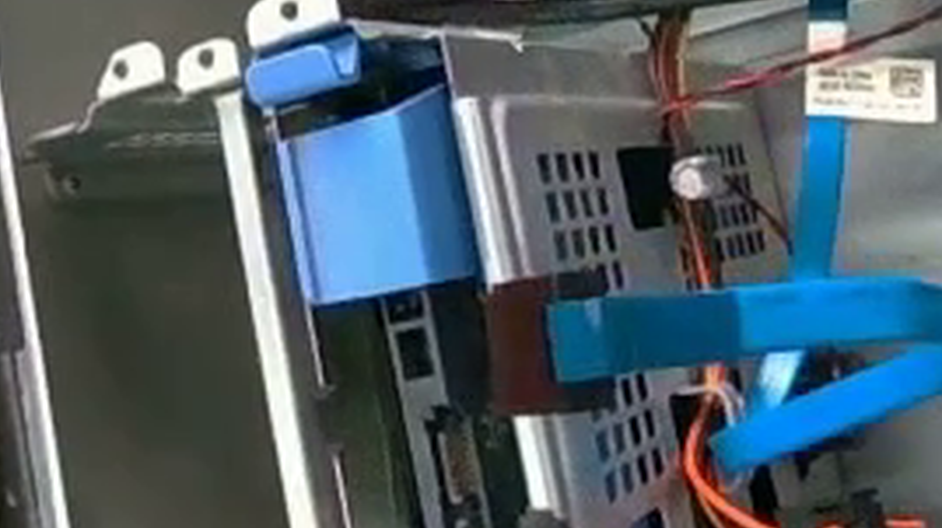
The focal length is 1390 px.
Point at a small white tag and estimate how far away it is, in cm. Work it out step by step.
Location: (887, 92)
Opposite edges: (807, 90), (933, 90)
Apparent size = 933 - 807 = 126 px
True size: about 2.5 cm
Depth = focal length * true size / apparent size = 1390 * 2.5 / 126 = 27.6 cm
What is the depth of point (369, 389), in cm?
21.6
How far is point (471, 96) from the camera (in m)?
0.217
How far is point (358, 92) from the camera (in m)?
0.221
